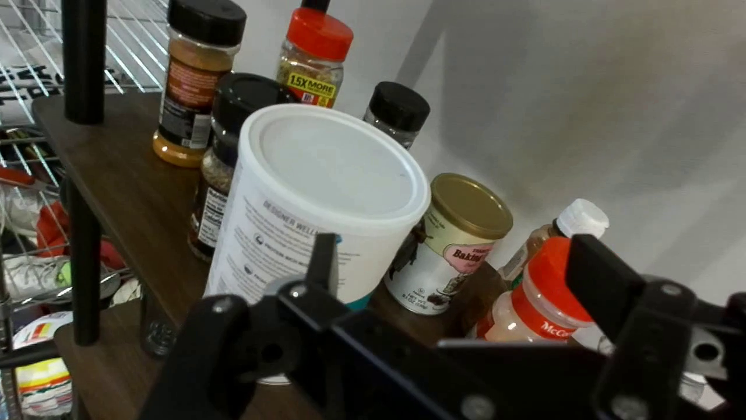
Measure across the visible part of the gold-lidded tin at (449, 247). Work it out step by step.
Actual span: about 12.1 cm
Endpoints: (416, 314), (481, 183)
Apparent span = sqrt((481 - 416)^2 + (314 - 183)^2) = 146 px
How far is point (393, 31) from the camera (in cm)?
59.5
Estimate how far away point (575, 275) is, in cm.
15.5
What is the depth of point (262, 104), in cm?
26.7
